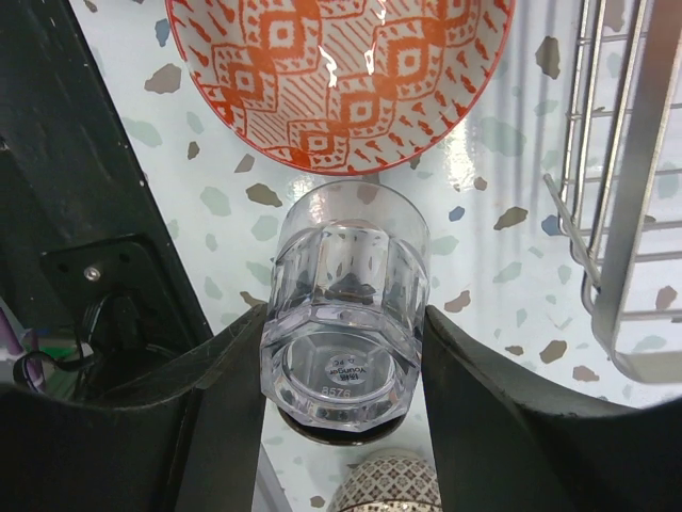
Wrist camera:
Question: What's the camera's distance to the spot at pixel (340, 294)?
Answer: about 0.116 m

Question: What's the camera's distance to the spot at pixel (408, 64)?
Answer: about 0.184 m

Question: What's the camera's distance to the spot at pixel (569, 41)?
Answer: about 0.192 m

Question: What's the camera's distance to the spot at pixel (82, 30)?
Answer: about 0.195 m

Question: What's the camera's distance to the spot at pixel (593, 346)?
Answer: about 0.282 m

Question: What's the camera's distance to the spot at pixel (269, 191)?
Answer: about 0.233 m

